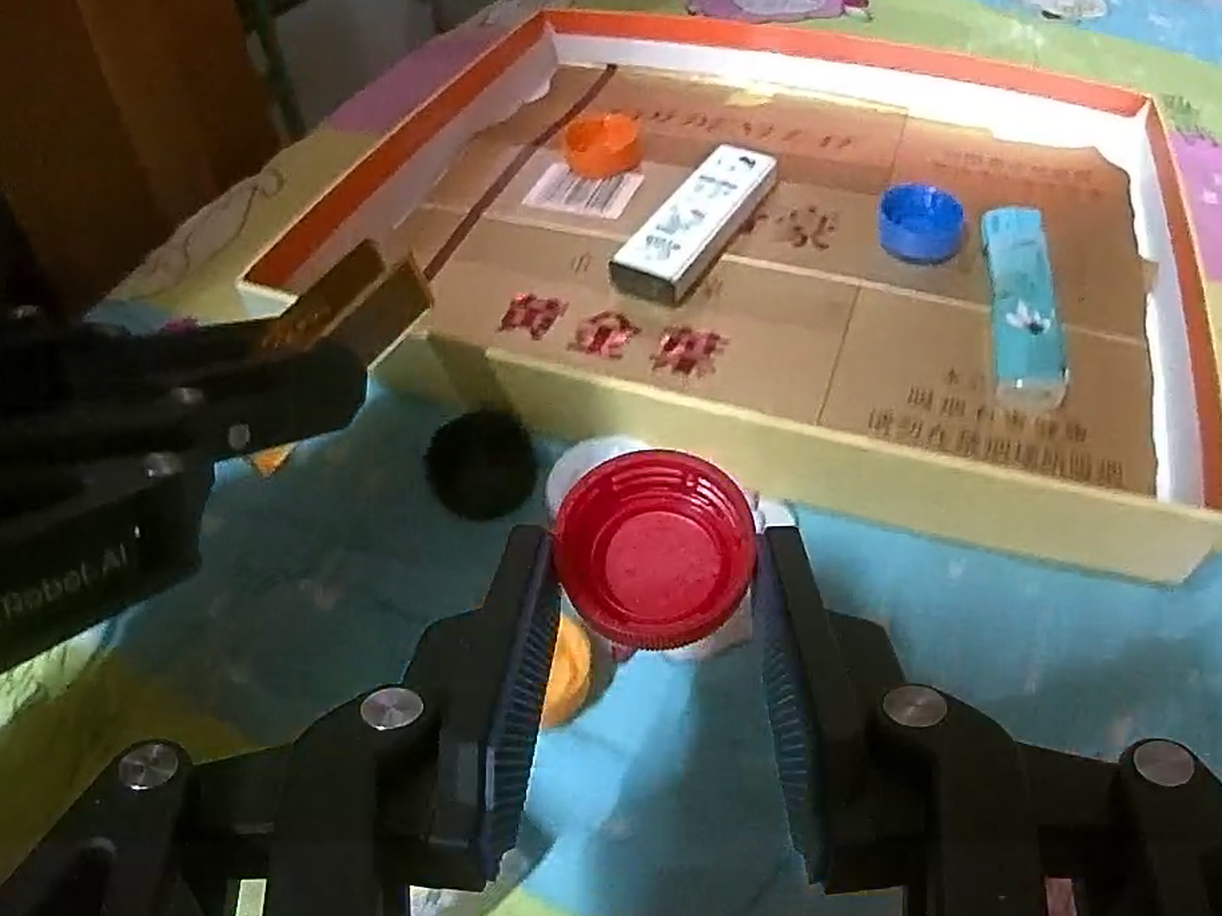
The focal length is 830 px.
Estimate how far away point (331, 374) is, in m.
0.165
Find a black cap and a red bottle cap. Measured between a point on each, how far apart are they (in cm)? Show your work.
Black cap: at (478, 465), depth ≈ 21.9 cm
Red bottle cap: at (655, 548), depth ≈ 12.6 cm
Gap across the image ≈ 4.9 cm
Depth gap = 21.9 - 12.6 = 9.3 cm
Distance = √(gap across the image² + depth gap²) = √(4.9² + 9.3²) = 10.5 cm
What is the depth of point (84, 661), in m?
0.180
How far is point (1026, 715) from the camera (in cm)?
16.4
